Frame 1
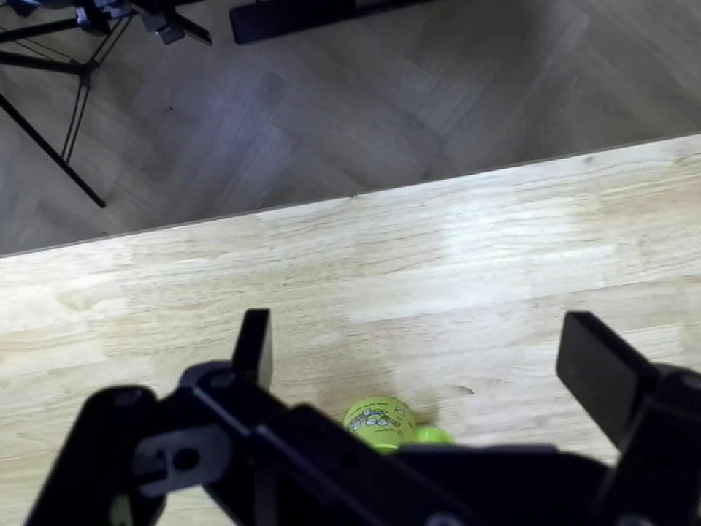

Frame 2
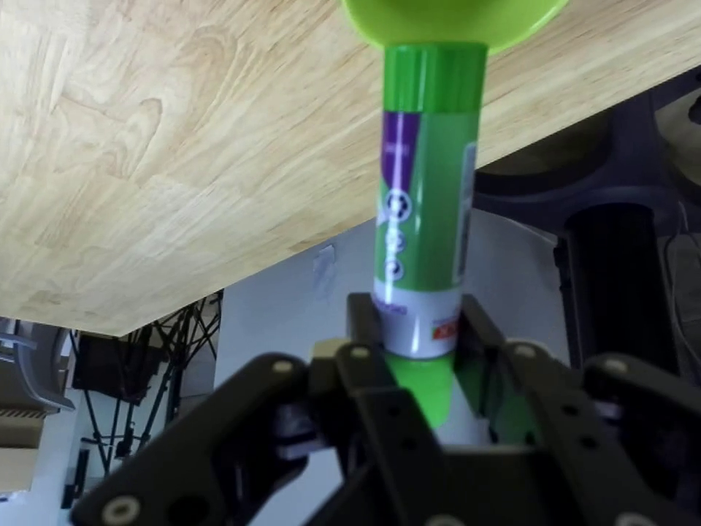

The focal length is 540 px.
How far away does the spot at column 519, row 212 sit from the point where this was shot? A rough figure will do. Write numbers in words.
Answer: One hundred fifty-eight centimetres
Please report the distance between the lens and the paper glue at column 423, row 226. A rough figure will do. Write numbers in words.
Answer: Fourteen centimetres
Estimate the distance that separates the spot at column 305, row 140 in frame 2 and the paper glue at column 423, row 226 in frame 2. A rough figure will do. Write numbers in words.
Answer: Thirty-three centimetres
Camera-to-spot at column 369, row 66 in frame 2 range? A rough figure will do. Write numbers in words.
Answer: Thirty-seven centimetres
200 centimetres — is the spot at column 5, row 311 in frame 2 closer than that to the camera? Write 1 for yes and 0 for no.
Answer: 1
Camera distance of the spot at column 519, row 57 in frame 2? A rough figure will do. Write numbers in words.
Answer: Thirty-seven centimetres
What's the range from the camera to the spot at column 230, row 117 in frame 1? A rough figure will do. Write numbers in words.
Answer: One hundred eighteen centimetres
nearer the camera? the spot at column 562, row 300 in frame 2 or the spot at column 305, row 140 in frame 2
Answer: The spot at column 305, row 140 in frame 2
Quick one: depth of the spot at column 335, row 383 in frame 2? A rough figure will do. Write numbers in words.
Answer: Twelve centimetres
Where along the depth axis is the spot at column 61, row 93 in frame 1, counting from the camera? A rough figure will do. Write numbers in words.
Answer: One hundred eighteen centimetres
